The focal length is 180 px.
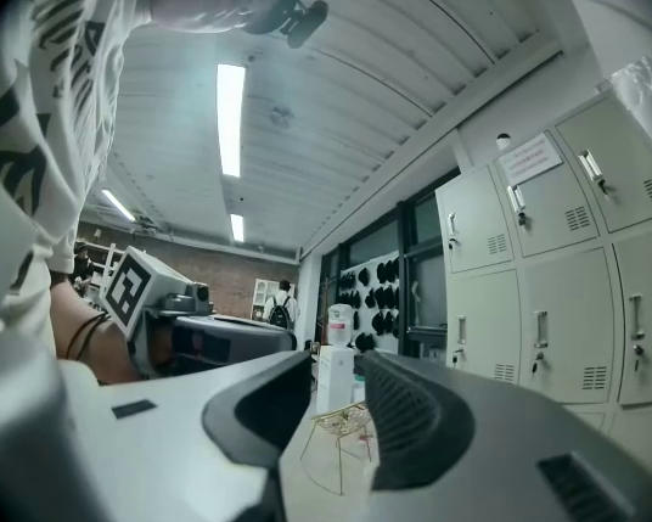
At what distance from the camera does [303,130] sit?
1.635 meters

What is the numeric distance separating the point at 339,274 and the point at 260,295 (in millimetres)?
2275

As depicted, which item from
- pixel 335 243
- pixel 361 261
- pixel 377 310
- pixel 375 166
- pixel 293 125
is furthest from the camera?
pixel 335 243

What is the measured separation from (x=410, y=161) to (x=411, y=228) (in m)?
0.764

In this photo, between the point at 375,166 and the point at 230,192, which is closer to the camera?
the point at 375,166

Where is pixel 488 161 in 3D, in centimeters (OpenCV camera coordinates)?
(67.0, -42.4, 55.0)

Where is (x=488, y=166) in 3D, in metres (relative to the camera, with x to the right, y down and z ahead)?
(0.664, -0.400, 0.551)

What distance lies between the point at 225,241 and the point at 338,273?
124.51 inches

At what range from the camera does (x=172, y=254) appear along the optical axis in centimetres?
413.0

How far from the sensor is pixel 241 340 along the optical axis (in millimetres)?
133

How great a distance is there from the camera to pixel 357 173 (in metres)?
2.153

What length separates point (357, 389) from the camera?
71.16 inches

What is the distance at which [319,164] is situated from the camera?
6.842 ft

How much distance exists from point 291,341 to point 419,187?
2.181m

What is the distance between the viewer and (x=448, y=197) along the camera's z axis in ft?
2.450

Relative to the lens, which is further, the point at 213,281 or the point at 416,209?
the point at 213,281

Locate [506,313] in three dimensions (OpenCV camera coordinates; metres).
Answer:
(0.594, 0.172, 0.436)

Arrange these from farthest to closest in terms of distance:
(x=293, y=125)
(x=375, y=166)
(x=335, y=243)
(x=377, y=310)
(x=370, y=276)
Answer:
1. (x=335, y=243)
2. (x=370, y=276)
3. (x=377, y=310)
4. (x=375, y=166)
5. (x=293, y=125)

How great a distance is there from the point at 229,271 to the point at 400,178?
176.45 inches

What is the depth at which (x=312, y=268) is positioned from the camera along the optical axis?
4380 mm

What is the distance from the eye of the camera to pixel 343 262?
352.9 cm

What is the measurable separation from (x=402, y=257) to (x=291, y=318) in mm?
2000

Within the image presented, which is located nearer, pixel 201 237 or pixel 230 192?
pixel 230 192
